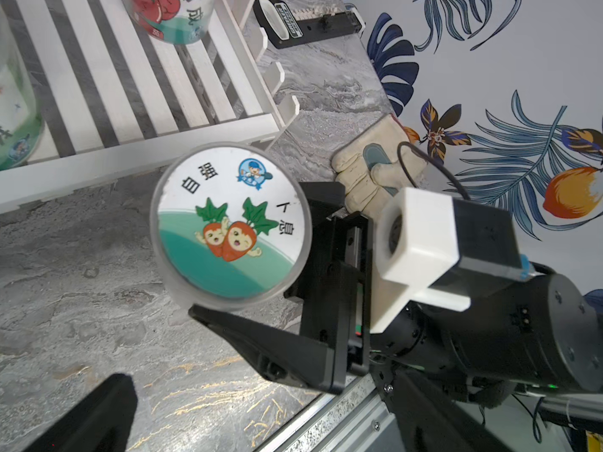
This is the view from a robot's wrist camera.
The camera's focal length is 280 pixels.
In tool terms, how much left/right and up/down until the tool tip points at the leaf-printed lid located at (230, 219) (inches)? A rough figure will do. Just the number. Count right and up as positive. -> -1, 1
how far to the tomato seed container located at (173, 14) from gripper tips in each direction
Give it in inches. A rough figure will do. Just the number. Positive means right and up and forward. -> -3, 5, 10
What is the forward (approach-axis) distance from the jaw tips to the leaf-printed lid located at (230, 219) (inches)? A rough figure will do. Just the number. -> 3
